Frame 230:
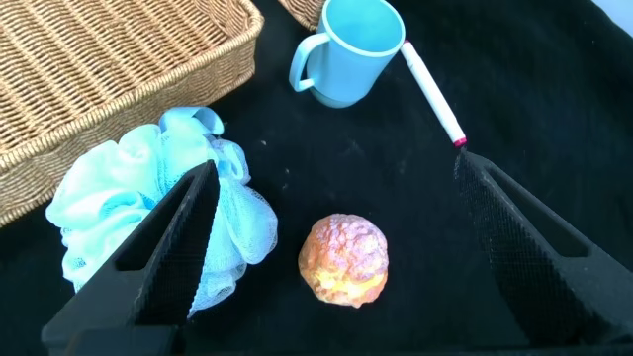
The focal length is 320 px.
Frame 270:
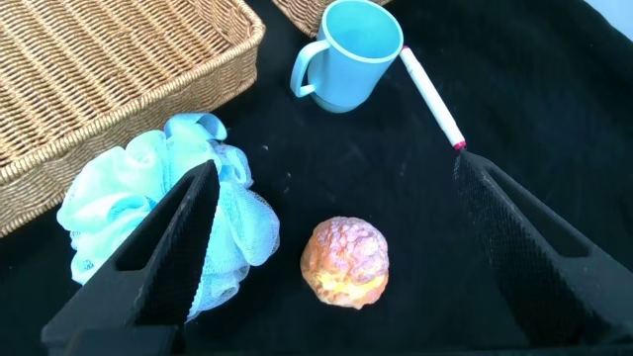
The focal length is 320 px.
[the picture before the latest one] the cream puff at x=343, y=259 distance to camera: 24.4 cm
